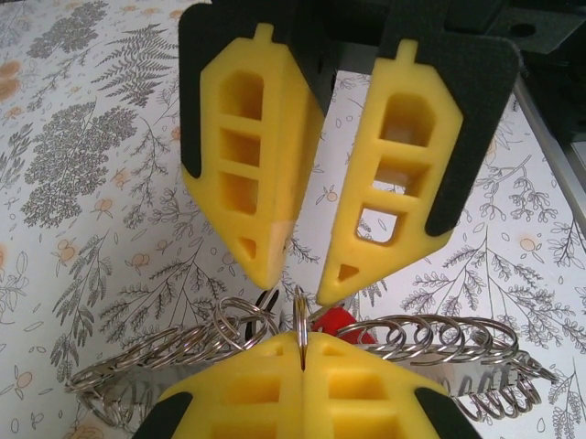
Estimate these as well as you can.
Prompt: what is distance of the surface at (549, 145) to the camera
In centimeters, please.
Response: 27.5 cm

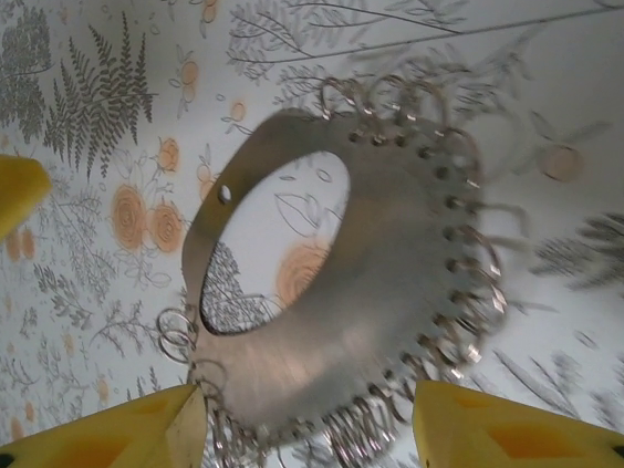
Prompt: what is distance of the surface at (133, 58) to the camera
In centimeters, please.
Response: 24.8 cm

